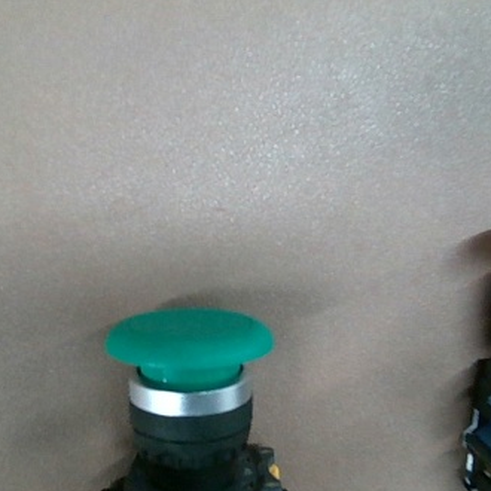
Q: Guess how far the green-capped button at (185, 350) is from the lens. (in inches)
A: The camera is 4.8 in from the green-capped button at (185, 350).
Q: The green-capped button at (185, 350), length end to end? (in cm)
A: Roughly 3.6 cm at its longest.
